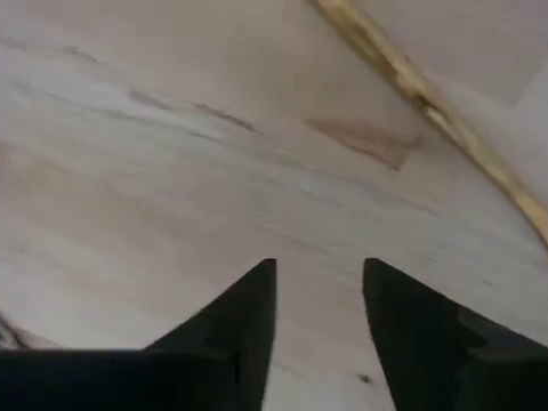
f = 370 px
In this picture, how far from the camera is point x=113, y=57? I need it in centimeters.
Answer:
13.5 centimeters
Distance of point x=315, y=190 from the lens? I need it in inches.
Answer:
5.6 inches
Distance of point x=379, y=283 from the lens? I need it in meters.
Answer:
0.089 meters
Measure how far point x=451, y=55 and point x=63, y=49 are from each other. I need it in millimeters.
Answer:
137 millimeters
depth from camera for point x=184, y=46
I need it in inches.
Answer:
5.2 inches
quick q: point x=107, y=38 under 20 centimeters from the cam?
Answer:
Yep
